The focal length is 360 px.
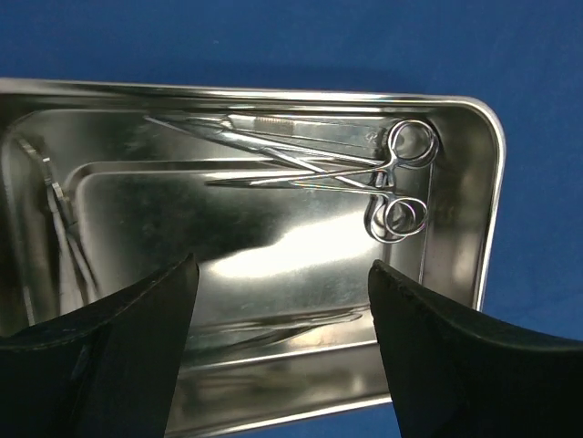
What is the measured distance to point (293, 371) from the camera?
211 mm

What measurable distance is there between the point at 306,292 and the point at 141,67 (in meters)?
0.146

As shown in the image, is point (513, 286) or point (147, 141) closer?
point (147, 141)

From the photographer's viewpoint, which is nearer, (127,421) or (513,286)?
(127,421)

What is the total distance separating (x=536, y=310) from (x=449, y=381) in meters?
0.246

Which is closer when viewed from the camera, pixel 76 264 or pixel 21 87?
pixel 21 87

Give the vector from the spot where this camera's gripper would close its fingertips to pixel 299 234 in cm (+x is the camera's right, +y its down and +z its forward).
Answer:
(1.0, -1.2, 5.3)

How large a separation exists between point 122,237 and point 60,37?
3.63 inches

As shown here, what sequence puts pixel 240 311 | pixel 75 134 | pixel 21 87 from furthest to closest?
pixel 240 311 > pixel 75 134 > pixel 21 87

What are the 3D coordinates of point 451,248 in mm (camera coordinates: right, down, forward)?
(97, 16, 207)

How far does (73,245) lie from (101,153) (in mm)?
47

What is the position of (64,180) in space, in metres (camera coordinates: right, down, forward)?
(-0.103, -0.019, 0.165)

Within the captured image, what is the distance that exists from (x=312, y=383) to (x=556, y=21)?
25.7cm

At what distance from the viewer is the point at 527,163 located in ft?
0.757

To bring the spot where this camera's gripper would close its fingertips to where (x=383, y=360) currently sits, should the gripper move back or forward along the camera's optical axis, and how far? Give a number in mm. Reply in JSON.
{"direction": "back", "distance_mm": 24}

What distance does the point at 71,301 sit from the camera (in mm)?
178

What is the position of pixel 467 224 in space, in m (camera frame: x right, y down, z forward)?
(0.100, 0.002, 0.194)

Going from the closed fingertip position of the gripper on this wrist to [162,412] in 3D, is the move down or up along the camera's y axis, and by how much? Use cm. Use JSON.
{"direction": "down", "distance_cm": 4.1}

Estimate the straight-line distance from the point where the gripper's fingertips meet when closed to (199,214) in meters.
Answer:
0.060

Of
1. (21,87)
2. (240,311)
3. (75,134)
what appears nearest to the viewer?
(21,87)

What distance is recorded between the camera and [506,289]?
0.826 ft

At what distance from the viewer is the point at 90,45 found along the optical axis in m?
0.155

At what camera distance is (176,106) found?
164 millimetres

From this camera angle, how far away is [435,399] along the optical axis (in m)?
0.082

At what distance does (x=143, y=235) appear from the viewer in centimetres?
18.0

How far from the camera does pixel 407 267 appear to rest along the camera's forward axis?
22.6cm
